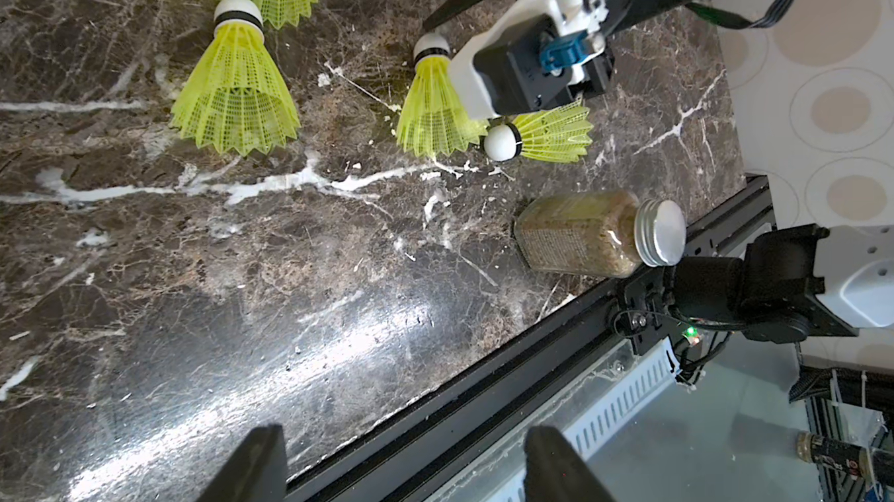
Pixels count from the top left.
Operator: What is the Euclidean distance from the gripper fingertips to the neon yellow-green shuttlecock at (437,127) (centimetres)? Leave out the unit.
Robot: 25.4
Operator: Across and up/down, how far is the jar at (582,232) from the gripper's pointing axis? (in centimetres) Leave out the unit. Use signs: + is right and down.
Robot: [+13.0, +7.9]
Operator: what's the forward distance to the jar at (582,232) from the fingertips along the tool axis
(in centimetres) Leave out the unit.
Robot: 21.1
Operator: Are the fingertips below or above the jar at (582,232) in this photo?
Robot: below
